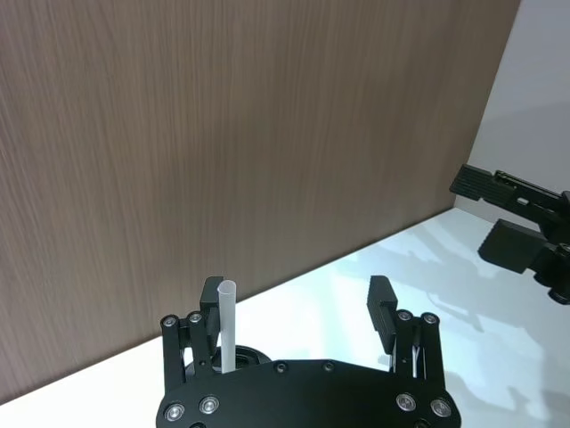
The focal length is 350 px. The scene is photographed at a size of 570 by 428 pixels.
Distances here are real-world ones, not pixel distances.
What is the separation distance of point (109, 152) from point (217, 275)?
19.1cm

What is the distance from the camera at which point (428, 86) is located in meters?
0.526

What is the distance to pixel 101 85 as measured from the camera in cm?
25.8

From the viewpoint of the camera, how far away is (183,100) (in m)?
0.301

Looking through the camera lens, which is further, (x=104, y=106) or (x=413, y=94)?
(x=413, y=94)

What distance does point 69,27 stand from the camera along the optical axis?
232 mm

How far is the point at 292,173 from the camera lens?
42.2 cm

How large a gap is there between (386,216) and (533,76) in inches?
13.68

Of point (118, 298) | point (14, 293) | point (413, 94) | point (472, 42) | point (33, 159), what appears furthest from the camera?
point (472, 42)

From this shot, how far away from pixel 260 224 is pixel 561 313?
0.460 metres

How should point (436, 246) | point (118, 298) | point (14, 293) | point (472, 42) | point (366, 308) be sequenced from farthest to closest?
1. point (436, 246)
2. point (472, 42)
3. point (366, 308)
4. point (118, 298)
5. point (14, 293)

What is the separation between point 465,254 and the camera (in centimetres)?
61.7

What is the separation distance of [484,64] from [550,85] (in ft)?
0.368

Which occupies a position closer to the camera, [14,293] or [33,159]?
[33,159]

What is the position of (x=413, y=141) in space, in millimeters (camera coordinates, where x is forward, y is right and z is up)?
(564, 209, 120)

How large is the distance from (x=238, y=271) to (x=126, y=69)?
256 millimetres

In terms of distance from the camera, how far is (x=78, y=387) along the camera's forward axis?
33.4 centimetres

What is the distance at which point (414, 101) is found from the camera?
0.520m

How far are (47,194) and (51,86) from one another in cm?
8.0

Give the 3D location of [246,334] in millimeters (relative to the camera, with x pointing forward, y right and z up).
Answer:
(402, -44, -137)

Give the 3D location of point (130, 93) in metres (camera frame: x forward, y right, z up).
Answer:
(0.272, -0.120, 0.096)

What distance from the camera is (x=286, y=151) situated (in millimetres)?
401
